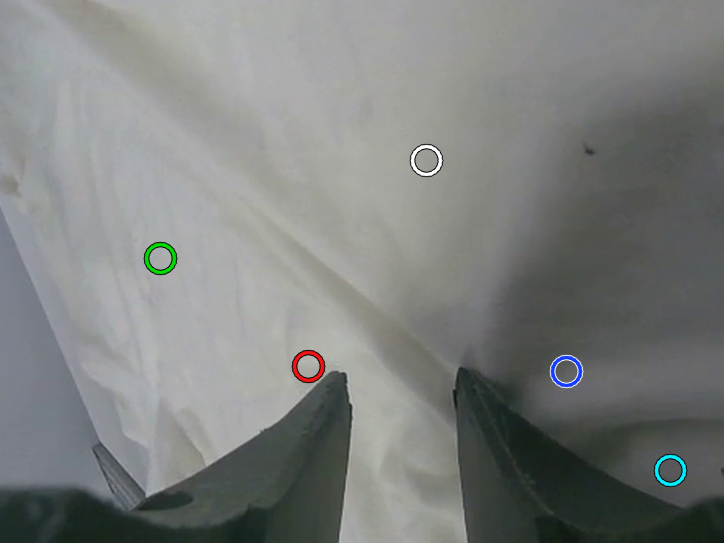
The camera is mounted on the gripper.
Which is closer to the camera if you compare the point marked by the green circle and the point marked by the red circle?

Pretty sure it's the point marked by the red circle.

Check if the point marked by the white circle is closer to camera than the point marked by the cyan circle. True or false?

False.

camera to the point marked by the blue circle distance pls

Roughly 118 mm from the viewpoint.

